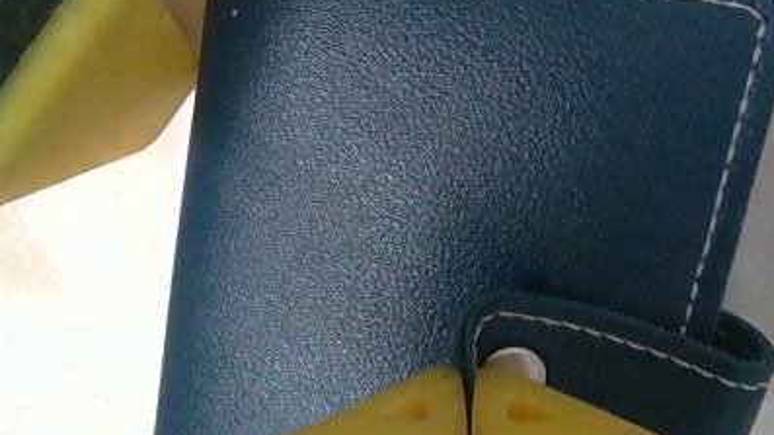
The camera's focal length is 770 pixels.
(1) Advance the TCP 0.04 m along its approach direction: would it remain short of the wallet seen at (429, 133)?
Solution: nope
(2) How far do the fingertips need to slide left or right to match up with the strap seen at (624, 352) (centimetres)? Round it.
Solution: right 2 cm
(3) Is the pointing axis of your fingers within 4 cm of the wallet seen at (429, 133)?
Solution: yep
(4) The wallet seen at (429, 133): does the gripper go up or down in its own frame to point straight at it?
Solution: up
